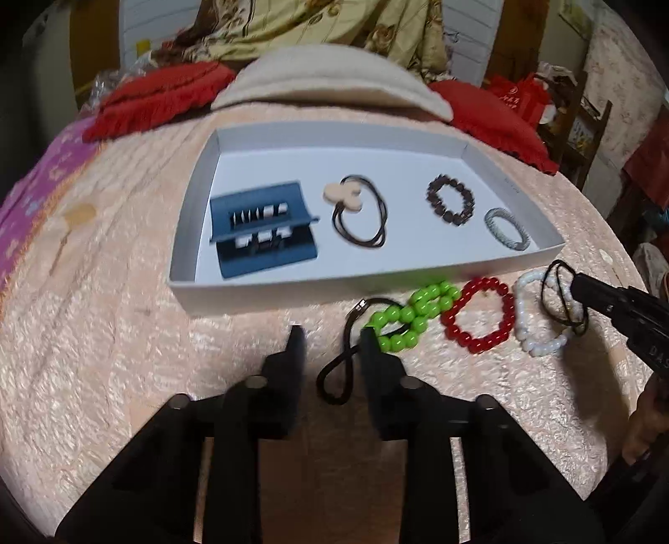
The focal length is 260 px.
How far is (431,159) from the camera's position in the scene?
296mm

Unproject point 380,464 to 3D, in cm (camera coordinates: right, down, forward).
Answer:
(2.3, 9.0, 9.7)

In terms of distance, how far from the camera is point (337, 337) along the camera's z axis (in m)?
0.14

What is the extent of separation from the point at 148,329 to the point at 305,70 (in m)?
0.44

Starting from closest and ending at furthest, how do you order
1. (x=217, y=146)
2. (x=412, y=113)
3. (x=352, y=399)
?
(x=352, y=399)
(x=217, y=146)
(x=412, y=113)

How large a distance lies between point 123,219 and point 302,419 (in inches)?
8.16

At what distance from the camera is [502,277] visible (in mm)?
177

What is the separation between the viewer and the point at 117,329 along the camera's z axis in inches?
4.58

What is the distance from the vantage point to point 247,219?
0.15m

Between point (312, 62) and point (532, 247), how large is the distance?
0.44 meters

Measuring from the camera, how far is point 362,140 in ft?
0.91

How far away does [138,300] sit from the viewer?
0.431 ft

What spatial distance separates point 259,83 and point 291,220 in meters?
0.35

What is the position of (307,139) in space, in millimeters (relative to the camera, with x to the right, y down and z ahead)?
(-27, -152, 263)

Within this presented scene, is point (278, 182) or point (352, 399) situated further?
point (278, 182)

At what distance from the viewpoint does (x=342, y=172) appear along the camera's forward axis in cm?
24.1

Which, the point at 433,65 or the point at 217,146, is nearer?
the point at 217,146
